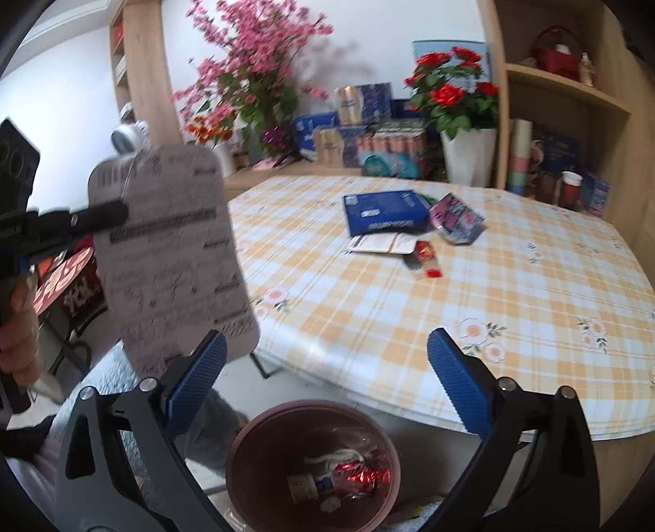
Work out how far pixel (133,224) is from the camera's viewpoint.
Answer: 127mm
Work out how far the brown trash bin at (245,461) is from the camera's viewpoint.
Answer: 296mm
Work out how far the blue box at (380,211) is from the camera's viewpoint.
Answer: 434mm
Work out how far the checked table at (368,312) is from the camera's viewpoint.
Answer: 304mm
Work out how far the pink wrapper at (454,216) is from the camera's viewpoint.
Answer: 406mm
